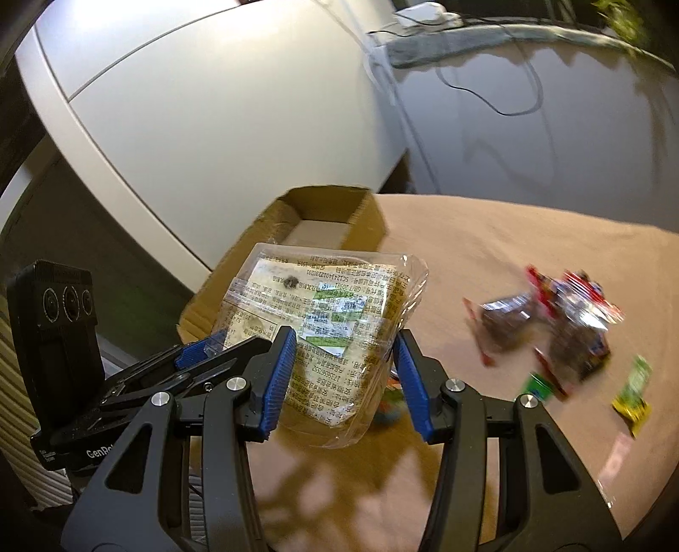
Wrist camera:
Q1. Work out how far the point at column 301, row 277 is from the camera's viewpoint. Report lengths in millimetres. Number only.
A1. 139

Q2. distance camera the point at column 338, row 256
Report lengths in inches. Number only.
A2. 5.3

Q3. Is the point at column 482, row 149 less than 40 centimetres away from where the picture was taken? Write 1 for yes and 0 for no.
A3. 0

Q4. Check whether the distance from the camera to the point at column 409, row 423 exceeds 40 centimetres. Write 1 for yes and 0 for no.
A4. 0

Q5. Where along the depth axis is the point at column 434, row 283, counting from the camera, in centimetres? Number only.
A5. 24.7

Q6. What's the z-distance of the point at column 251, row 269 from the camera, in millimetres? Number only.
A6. 162

